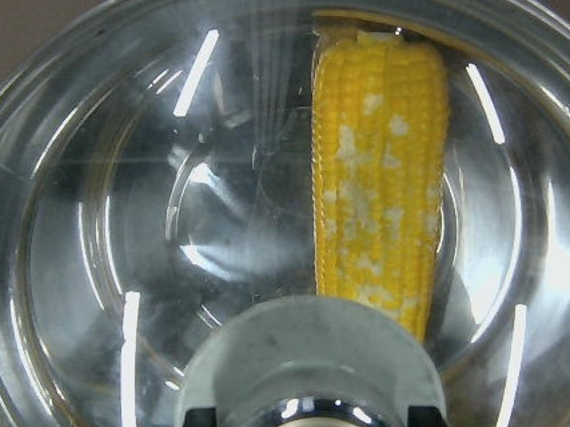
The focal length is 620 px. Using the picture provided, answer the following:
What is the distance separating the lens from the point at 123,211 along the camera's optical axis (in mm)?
276

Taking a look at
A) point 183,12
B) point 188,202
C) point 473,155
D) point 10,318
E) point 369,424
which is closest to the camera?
point 369,424

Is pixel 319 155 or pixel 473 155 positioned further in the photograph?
pixel 473 155

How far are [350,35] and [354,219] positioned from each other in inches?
2.60

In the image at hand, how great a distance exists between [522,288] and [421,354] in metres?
0.128

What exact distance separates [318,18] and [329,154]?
0.048m

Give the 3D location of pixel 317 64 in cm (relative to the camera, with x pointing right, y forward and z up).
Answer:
(1.2, 23.1, 5.5)

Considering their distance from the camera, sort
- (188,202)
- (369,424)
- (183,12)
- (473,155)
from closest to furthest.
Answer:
(369,424)
(183,12)
(473,155)
(188,202)

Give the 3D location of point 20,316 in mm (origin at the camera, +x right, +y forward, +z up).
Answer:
(-95, 220, -37)

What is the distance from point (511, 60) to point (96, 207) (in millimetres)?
171

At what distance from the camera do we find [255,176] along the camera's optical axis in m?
0.288

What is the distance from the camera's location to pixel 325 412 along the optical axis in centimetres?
13.3

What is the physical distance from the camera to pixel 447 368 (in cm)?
29.3

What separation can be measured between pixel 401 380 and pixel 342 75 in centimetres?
11.0

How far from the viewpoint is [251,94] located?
0.812 feet

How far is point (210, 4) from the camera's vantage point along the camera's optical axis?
183 mm

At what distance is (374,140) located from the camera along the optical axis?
21.8 cm

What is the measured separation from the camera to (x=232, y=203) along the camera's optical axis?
294mm

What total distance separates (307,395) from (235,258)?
0.543ft

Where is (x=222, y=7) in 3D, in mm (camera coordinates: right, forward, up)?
(-19, 185, 62)

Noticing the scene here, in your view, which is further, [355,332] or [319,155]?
[319,155]

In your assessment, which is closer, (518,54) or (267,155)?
(518,54)

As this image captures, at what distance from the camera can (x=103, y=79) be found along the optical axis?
0.191 metres
